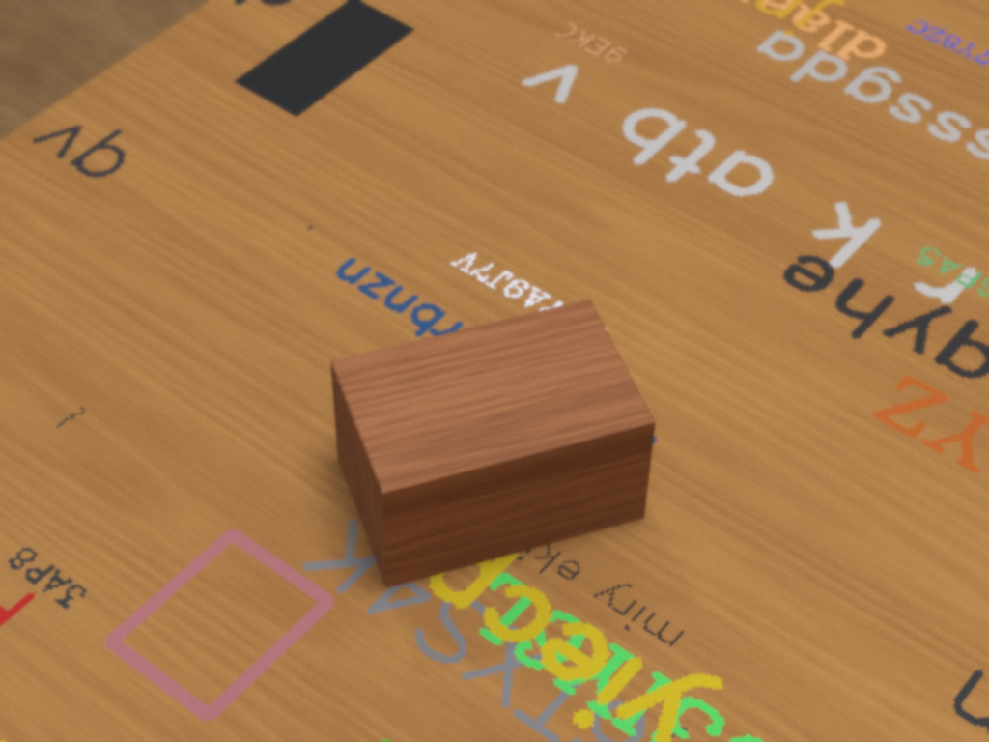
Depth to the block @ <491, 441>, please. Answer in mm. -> The depth is 335 mm.
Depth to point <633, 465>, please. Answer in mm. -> The depth is 346 mm.
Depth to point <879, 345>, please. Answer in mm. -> The depth is 390 mm.
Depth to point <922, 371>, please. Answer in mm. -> The depth is 386 mm.
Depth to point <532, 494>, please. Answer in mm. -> The depth is 342 mm.
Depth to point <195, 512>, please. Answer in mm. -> The depth is 359 mm.
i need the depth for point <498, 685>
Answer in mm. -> 335 mm, roughly.
